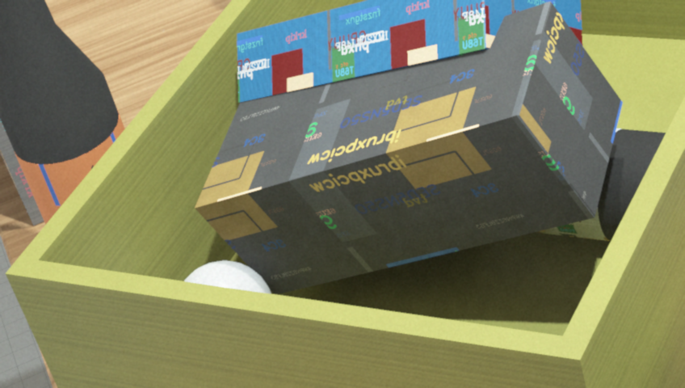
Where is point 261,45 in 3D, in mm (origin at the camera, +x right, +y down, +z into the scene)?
(-44, -81, 997)

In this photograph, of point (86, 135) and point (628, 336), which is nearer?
point (628, 336)

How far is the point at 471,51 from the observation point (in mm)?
896

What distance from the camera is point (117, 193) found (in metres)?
0.949

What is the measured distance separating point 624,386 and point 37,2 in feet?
1.181

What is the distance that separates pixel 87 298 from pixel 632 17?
0.420 metres

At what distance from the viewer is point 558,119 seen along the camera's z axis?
0.868 m

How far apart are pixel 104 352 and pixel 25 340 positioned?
53.37 inches

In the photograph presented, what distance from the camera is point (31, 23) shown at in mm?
936

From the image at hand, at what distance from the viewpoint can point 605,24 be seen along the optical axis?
1.136m

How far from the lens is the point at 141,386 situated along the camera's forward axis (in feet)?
2.971

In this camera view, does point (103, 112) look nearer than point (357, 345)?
No

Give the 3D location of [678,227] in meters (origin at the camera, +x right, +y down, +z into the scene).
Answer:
(0.156, 0.016, 0.847)

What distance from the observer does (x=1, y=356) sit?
221.3 centimetres

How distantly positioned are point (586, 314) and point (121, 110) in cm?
51.8

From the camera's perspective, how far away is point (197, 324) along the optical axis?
851mm

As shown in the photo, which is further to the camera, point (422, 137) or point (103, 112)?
point (103, 112)

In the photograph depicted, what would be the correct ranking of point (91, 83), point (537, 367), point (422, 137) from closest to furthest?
point (537, 367)
point (422, 137)
point (91, 83)

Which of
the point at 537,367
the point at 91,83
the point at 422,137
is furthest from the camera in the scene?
the point at 91,83

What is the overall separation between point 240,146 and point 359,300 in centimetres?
10.8

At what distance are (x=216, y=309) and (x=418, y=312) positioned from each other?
0.172 meters

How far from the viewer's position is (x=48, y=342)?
0.916 metres

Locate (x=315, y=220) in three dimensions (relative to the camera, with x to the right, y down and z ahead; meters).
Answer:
(-0.014, 0.013, 0.936)
